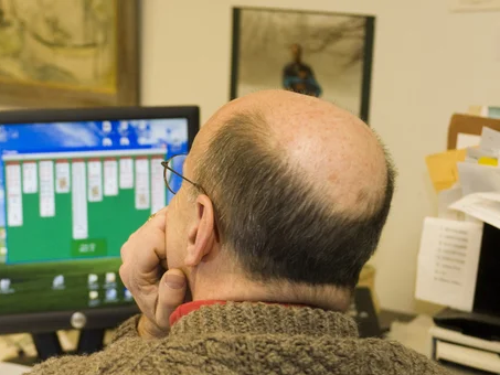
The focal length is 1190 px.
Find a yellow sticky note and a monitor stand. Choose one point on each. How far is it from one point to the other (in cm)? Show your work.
Yellow sticky note: at (445, 168), depth ≈ 179.8 cm
Monitor stand: at (55, 347), depth ≈ 184.1 cm
Gap across the image ≈ 65.3 cm
Depth gap = 184.1 − 179.8 = 4.3 cm
Straight-line distance = √(gap across the image² + depth gap²) = √(65.3² + 4.3²) = 65.4 cm
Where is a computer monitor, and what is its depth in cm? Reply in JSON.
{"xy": [48, 213], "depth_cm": 175.5}
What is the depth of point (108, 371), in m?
1.302
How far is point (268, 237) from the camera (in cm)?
129.7
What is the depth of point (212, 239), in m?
1.334
